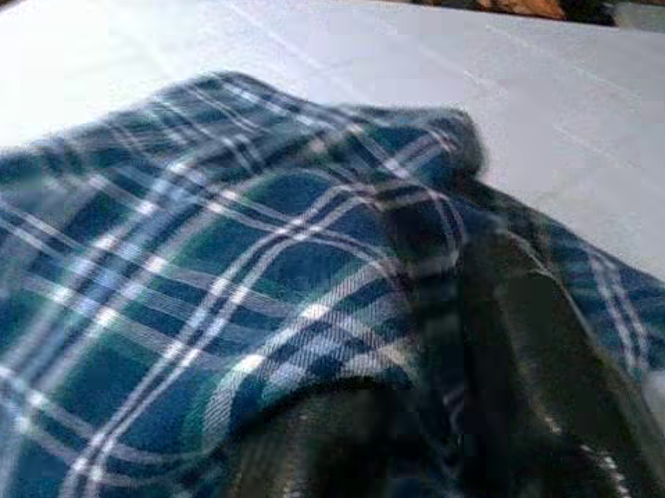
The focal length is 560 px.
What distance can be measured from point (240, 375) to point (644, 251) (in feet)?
1.026

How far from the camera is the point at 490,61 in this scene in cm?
51.7

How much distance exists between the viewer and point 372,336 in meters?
0.069

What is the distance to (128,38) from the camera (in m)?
0.503

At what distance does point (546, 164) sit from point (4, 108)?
37.4 centimetres

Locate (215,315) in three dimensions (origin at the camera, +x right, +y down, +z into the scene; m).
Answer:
(-0.019, 0.011, 0.094)

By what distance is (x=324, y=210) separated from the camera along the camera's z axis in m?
0.107

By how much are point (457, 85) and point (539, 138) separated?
0.096m

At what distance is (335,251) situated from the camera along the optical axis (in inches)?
3.54

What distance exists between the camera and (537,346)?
0.205 ft

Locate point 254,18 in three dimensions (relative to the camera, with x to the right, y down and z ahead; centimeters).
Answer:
(-7.8, -23.2, 56.3)

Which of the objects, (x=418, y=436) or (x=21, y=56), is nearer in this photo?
(x=418, y=436)

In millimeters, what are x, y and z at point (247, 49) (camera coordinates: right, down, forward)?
(-75, -178, 500)

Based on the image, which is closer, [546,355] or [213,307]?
[546,355]

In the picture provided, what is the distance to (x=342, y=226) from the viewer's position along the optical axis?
98mm

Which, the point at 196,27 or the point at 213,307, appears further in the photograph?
the point at 196,27

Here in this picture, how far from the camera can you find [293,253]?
9.6 centimetres

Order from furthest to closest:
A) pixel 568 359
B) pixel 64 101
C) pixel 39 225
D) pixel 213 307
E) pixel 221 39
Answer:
pixel 221 39 > pixel 64 101 > pixel 39 225 > pixel 213 307 > pixel 568 359

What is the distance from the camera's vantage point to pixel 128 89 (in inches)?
16.80

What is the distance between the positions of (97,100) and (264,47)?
0.161 metres

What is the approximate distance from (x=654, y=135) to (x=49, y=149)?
1.393 feet

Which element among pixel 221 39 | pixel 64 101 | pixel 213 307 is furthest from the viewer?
pixel 221 39

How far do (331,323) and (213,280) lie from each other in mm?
40
